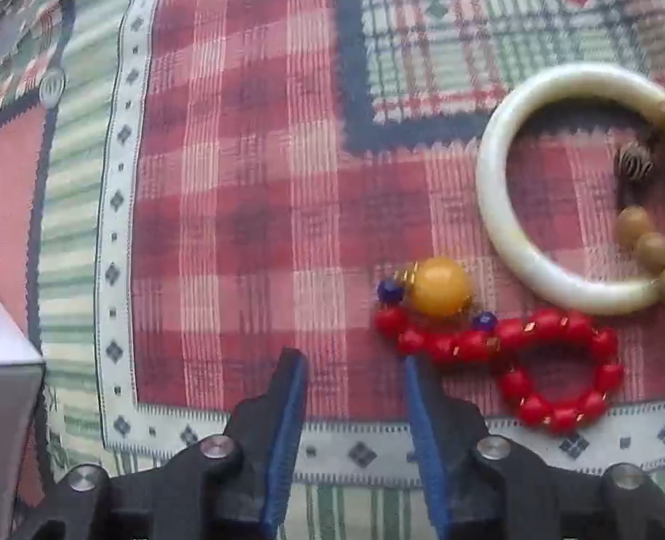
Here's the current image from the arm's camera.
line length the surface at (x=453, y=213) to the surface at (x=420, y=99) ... 4cm
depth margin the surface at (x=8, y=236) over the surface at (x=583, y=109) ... 9cm
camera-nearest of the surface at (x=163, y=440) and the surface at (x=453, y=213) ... the surface at (x=453, y=213)
